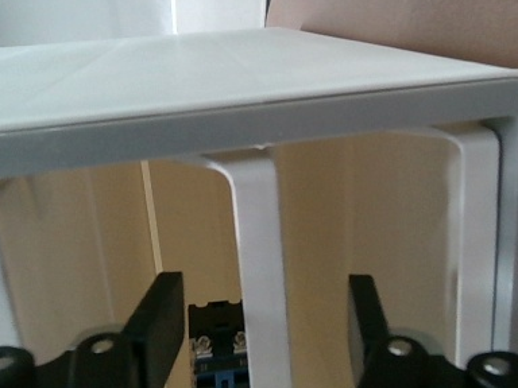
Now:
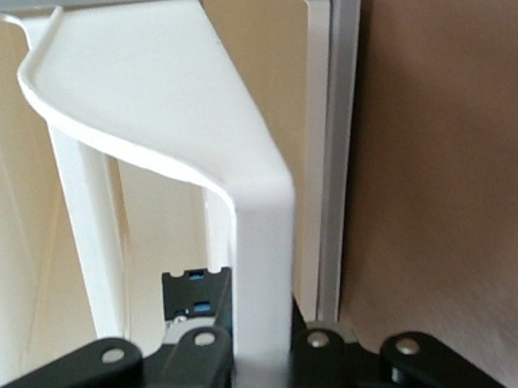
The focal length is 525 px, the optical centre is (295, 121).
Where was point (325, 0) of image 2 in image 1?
[490, 137]
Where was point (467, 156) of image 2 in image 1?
out of view
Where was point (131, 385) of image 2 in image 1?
on the gripper
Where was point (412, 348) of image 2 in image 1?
on the gripper
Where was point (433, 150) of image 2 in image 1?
out of view
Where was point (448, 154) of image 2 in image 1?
out of view
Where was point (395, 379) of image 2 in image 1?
on the gripper
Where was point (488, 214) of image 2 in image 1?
out of view
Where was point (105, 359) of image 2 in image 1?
on the gripper
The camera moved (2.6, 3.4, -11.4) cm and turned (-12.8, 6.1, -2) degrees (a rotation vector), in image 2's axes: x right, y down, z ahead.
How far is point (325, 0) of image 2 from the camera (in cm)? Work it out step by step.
Same point in image 1: (490, 137)
Lens distortion: small
Corrected for the turn = (490, 137) rotated by (12.8, -6.1, 2) degrees = (432, 26)
Shift in x = 432 - 325 = 107 px
Pixels from centre = 432 - 295 = 137 px
Depth = (focal length * move right - pixels from centre * move ahead) / shift = (525 * 2.6 - 137 * (-11.4)) / 107 = (1365 - (-1561.8)) / 107 = 2926.8 / 107 = 27.4 cm
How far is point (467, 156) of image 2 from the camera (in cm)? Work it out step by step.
Same point in image 1: out of view, so can't triangulate
Depth by eye ≈ 21.1 cm
